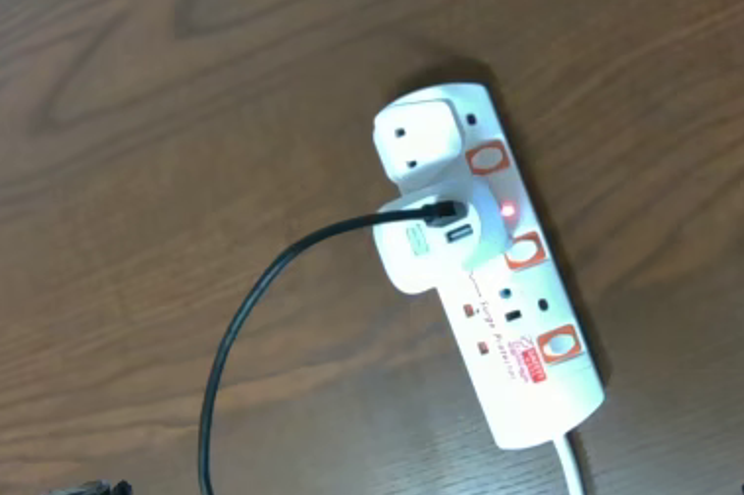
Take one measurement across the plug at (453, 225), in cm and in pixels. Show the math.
Actual size ~ 6.7 cm
Edge pixels: (381, 258), (497, 206)
Size in pixels = sqrt((497 - 381)**2 + (258 - 206)**2) = 127 px
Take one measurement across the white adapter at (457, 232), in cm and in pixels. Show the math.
Actual size ~ 20.8 cm
Edge pixels: (403, 96), (541, 443)
Size in pixels = sqrt((541 - 403)**2 + (443 - 96)**2) = 373 px
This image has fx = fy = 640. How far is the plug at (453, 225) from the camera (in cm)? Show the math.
Depth = focal length * actual size / size in pixels = 640 * 6.7 / 127 = 33.8 cm
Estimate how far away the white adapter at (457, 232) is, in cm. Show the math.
Depth = focal length * actual size / size in pixels = 640 * 20.8 / 373 = 35.7 cm
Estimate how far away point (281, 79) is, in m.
0.409
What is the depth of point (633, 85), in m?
0.355
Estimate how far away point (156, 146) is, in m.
0.436
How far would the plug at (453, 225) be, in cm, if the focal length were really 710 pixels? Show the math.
Depth = focal length * actual size / size in pixels = 710 * 6.7 / 127 = 37.5 cm
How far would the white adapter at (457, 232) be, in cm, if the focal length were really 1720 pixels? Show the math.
Depth = focal length * actual size / size in pixels = 1720 * 20.8 / 373 = 95.9 cm
